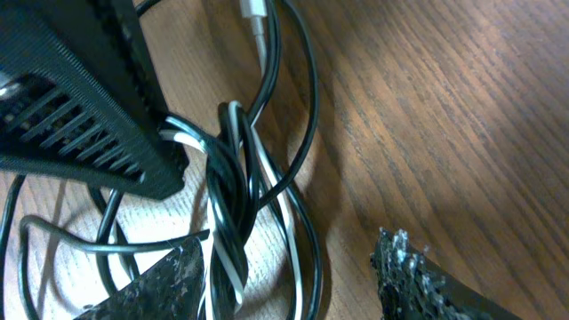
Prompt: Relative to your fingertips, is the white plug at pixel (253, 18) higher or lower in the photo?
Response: higher

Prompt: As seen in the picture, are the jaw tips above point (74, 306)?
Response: yes

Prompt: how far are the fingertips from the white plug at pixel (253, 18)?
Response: 15.2cm

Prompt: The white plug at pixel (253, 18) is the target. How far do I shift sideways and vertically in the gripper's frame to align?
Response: left 1.9cm and up 7.7cm

